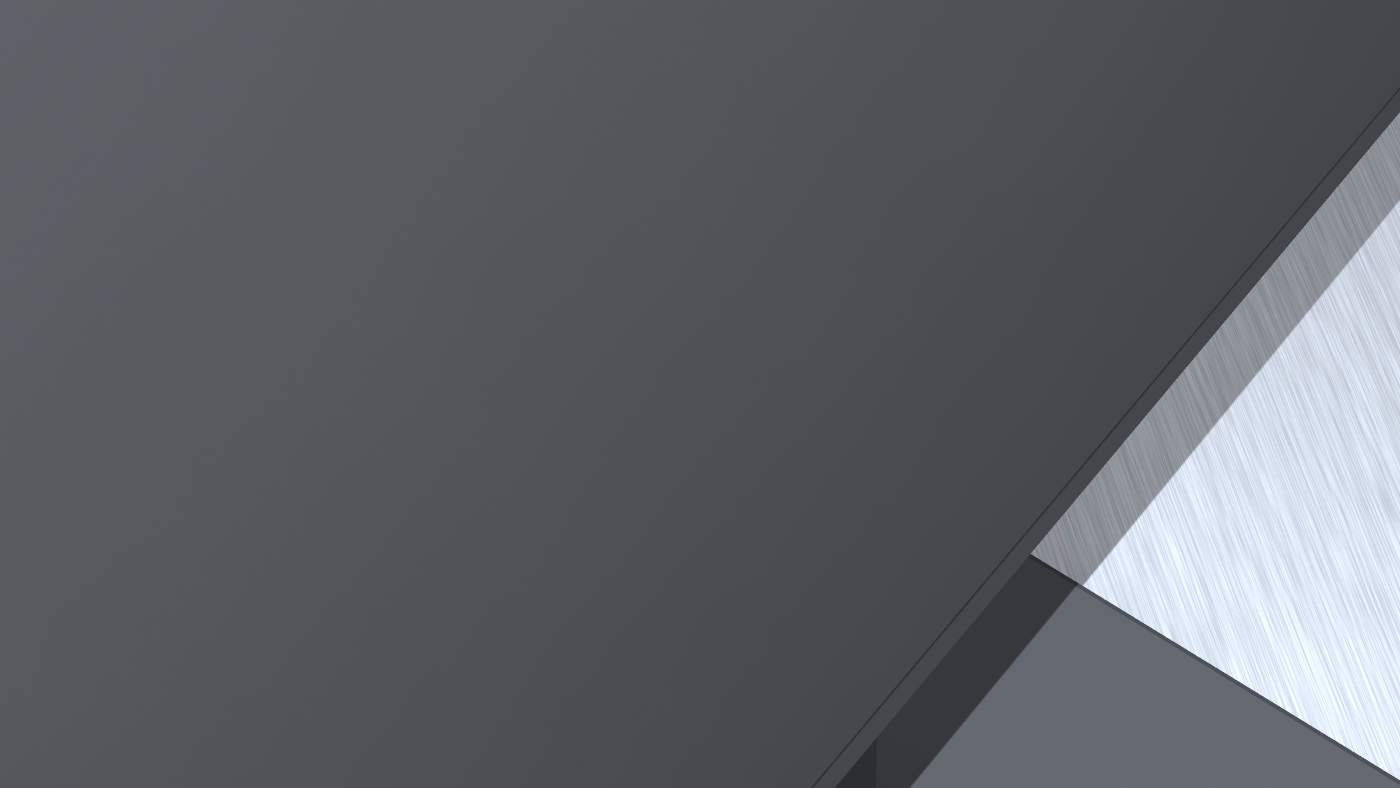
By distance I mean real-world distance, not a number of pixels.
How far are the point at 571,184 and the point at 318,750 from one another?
0.231 ft

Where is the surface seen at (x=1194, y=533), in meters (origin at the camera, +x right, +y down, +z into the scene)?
(0.100, 0.028, 0.704)

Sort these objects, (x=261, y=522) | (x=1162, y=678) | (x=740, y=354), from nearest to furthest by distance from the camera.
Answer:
(x=261, y=522) < (x=740, y=354) < (x=1162, y=678)

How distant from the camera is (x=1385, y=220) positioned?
0.747 m

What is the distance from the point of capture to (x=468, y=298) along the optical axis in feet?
1.175

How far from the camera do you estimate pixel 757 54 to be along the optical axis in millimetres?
386

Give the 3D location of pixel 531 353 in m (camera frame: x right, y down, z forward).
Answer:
(-0.018, -0.004, 0.377)

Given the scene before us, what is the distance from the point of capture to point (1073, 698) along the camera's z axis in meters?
0.671

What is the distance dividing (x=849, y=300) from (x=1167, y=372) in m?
0.154

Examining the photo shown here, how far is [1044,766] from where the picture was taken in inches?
26.09

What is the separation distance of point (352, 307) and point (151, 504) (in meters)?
0.029

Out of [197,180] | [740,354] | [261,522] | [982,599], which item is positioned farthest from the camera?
[982,599]

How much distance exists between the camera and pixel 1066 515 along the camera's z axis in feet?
2.320

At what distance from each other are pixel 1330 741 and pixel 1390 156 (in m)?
0.153

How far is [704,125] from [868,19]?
33 millimetres

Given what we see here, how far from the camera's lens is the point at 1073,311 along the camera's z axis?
528 mm

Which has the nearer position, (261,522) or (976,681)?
(261,522)

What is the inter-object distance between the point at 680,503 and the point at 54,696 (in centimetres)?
12.2

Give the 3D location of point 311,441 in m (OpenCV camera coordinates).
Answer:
(-0.038, 0.005, 0.346)

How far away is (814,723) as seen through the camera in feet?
1.728

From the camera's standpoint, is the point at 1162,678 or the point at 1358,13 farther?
the point at 1162,678

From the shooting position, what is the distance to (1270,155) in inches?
22.56

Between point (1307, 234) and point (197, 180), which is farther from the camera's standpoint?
point (1307, 234)
